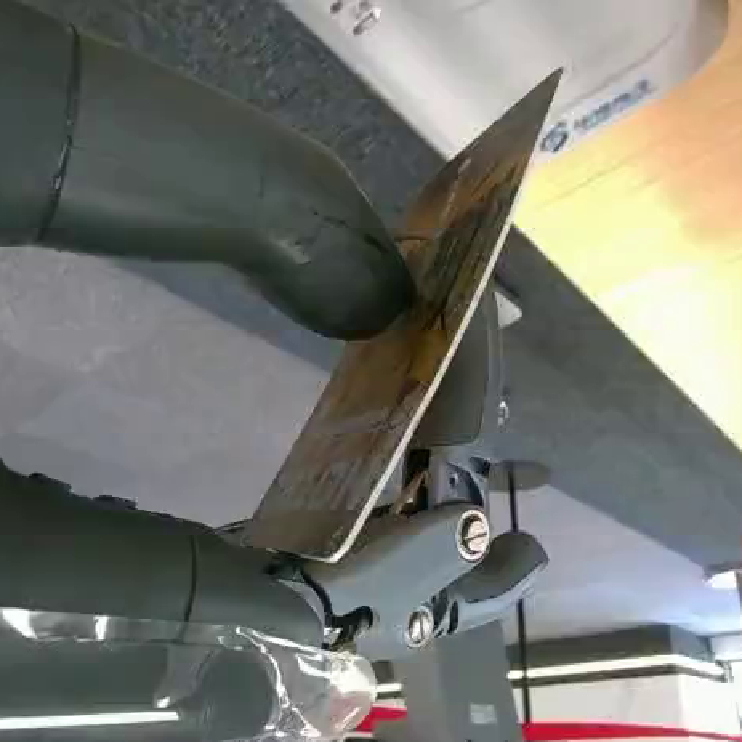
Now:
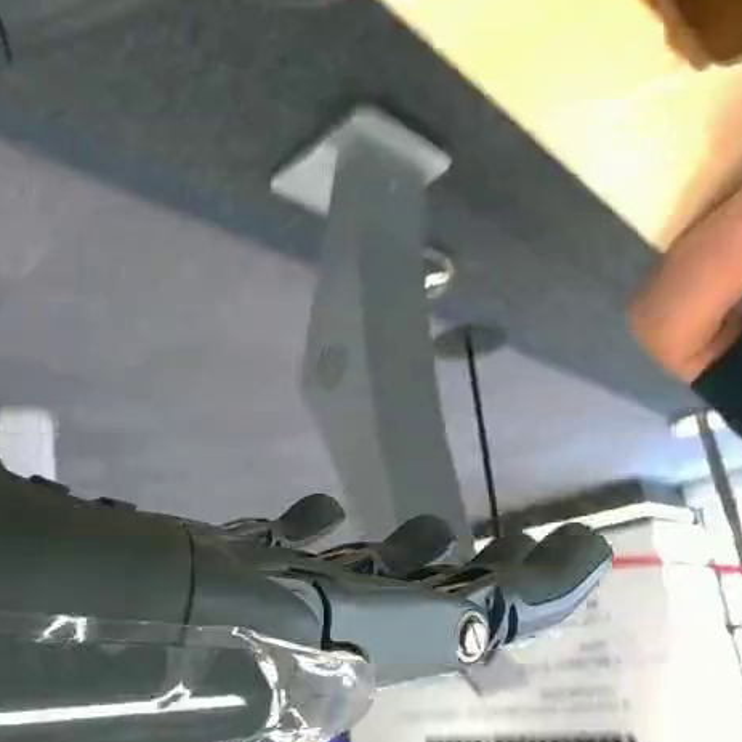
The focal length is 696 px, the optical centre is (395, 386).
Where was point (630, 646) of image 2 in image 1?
out of view
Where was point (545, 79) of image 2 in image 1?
[728, 368]
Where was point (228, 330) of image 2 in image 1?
[273, 442]
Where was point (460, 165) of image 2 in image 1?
[530, 315]
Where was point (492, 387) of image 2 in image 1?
[531, 520]
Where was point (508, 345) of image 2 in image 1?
[551, 484]
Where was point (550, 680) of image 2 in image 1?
out of view
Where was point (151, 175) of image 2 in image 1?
[228, 296]
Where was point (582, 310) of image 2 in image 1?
[632, 458]
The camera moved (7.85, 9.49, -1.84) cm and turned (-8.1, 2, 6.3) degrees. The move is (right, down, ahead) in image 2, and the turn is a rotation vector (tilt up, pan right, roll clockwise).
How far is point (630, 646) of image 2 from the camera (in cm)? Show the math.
In image 1: out of view, so can't triangulate
Estimated depth ≈ 528.1 cm
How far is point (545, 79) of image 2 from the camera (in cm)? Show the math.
In image 1: (728, 368)
Lens distortion: small
Corrected for the turn = (728, 368) rotated by (8.1, -2, -6.3) degrees = (695, 234)
Shift in y = 234 - 79 = 155 px
Pixels from centre = 234 - 386 = -152 px
Depth = (focal length · move down - pixels from centre · move ahead) / shift = (696 · 9.49 - (-152) · (-1.84)) / 155 = (6605.04 - 279.68) / 155 = 6325.36 / 155 = 40.8 cm
